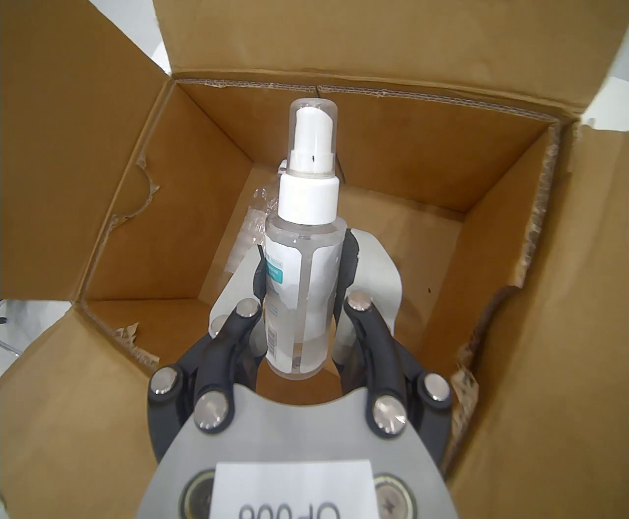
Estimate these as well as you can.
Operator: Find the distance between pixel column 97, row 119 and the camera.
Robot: 17.8 cm
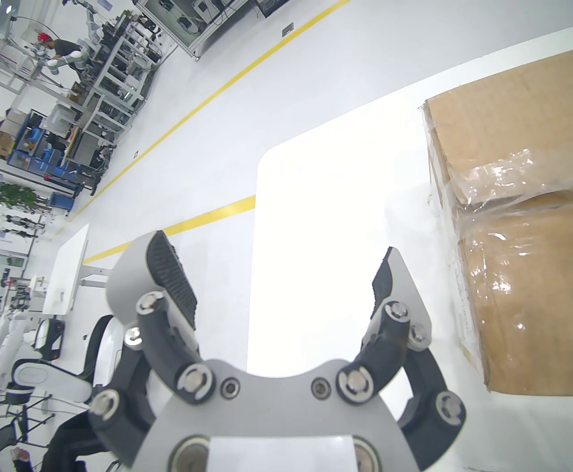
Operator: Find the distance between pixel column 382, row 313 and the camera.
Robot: 7.9 cm
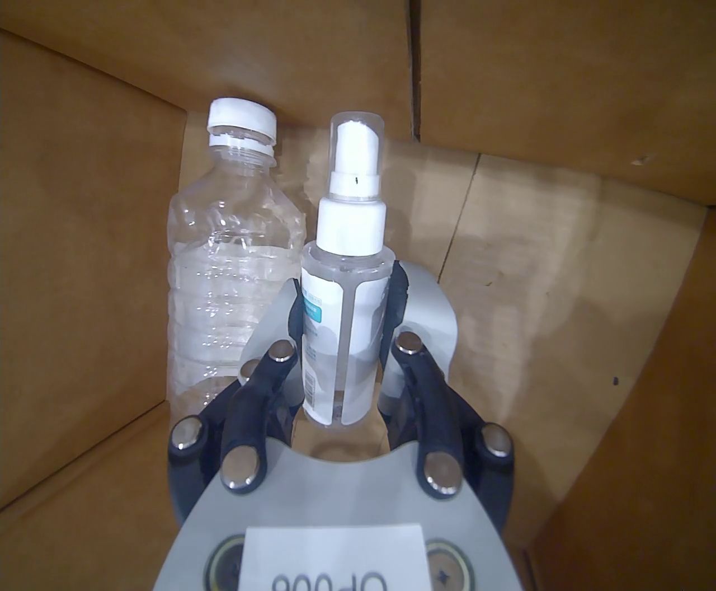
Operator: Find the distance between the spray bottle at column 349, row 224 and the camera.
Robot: 9.3 cm
